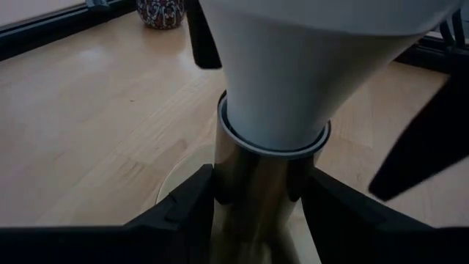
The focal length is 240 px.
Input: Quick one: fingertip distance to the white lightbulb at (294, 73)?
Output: 66 millimetres
